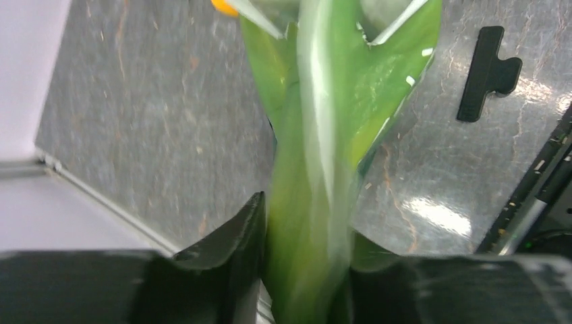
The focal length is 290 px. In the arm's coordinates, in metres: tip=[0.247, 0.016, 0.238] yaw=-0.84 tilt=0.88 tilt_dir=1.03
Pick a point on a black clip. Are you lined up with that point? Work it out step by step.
Black clip: pixel (493, 72)
Spot straight below the gripper: (350, 167)
Gap right in the image ≈ 0.149 m
Gap up in the image ≈ 0.104 m
Image right, in the arm's axes = (cos(yaw), sin(yaw)) = (cos(-0.84), sin(-0.84)) = (0.667, -0.745)
Image up, in the arm's axes = (-sin(yaw), cos(yaw)) = (0.745, 0.667)
Move = gap right × image right + gap up × image up = 0.149 × (0.667, -0.745) + 0.104 × (0.745, 0.667) = (0.177, -0.042) m
Goal = tip + move = (0.247, 0.016) + (0.177, -0.042) = (0.424, -0.026) m
Distance to move = √(0.177² + (-0.042)²) = 0.182 m
Lined up (within 0.02 m)? 0.182 ≥ 0.02, so no
